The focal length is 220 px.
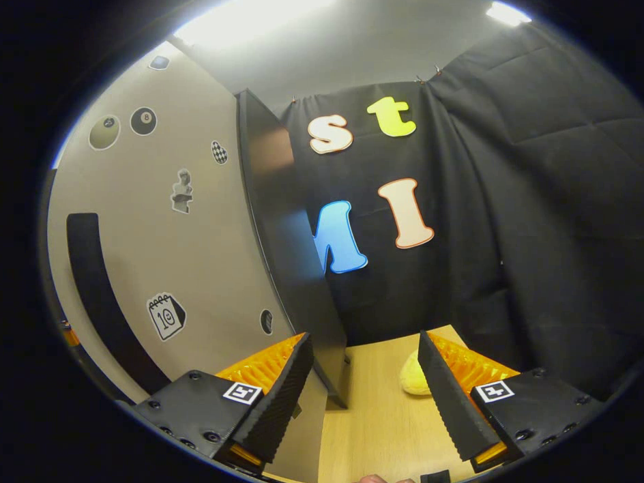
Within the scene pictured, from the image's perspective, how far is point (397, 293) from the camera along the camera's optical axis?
28.2cm

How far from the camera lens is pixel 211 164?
0.328ft

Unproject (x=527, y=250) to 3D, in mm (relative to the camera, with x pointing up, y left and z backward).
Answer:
(-9, -224, -162)

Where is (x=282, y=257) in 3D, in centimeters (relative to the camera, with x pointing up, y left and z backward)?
(-1.2, 2.8, -14.8)

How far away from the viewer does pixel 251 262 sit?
121 mm

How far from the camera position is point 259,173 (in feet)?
0.458

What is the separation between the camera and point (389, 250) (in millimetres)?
283

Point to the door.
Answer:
[151,221]

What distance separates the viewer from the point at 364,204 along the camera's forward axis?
28.9 cm

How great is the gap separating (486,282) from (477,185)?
149mm

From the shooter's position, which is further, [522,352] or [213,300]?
[522,352]

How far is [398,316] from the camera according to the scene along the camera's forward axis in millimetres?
283

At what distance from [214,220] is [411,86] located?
15.67 inches

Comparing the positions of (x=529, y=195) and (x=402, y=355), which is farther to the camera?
(x=402, y=355)

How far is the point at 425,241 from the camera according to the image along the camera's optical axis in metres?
0.270

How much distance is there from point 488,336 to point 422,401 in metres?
0.181

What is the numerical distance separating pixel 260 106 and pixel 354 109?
0.207 m

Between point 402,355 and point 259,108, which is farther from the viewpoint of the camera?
point 402,355
